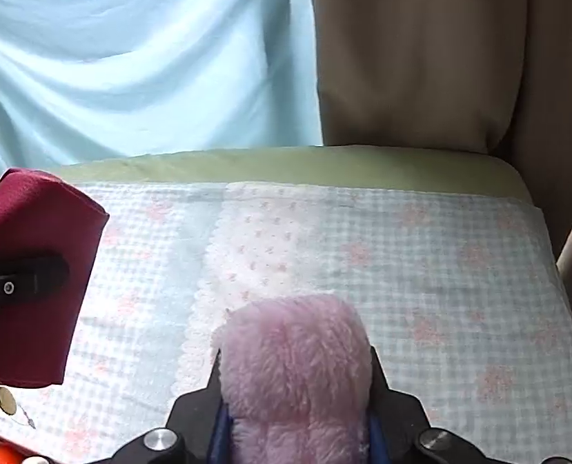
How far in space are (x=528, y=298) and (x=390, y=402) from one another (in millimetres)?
537

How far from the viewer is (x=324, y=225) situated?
67.3 cm

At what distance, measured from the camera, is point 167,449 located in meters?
0.072

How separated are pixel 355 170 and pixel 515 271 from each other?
342 mm

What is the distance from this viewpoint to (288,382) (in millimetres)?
91

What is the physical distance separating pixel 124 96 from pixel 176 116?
15.7 centimetres

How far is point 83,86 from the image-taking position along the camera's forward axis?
40.45 inches

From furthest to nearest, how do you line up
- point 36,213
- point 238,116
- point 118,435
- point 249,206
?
1. point 238,116
2. point 249,206
3. point 118,435
4. point 36,213

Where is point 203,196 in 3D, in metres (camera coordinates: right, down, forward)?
(-0.149, -0.065, 0.760)

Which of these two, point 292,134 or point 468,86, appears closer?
point 468,86

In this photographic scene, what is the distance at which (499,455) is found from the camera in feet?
1.263

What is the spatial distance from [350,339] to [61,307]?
13.3 centimetres

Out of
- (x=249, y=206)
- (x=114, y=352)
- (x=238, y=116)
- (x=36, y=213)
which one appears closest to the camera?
(x=36, y=213)

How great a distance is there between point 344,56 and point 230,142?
1.634ft

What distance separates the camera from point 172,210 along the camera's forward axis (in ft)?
2.447

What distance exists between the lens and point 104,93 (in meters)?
1.040

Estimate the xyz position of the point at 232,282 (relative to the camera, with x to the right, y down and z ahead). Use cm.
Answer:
(-7.9, 7.4, 62.0)

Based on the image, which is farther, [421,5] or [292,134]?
[292,134]

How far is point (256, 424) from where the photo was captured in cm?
8.9

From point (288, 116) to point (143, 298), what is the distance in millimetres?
628

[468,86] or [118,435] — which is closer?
[118,435]

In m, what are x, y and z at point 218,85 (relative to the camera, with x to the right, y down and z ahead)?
(-0.169, -0.368, 1.004)

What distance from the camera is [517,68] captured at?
24.30 inches
